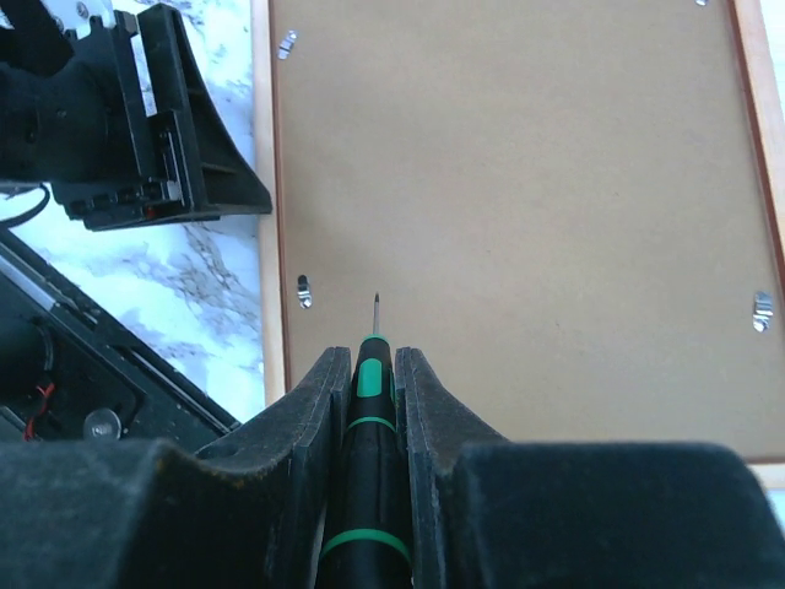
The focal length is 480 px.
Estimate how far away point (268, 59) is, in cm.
35.8
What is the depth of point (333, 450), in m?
0.073
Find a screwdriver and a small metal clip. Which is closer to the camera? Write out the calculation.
Screwdriver: pixel (374, 534), depth ≈ 5.6 cm
Small metal clip: pixel (764, 306), depth ≈ 28.7 cm
Compare the depths: 5.6 < 28.7
Closer: screwdriver
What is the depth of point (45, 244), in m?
0.377
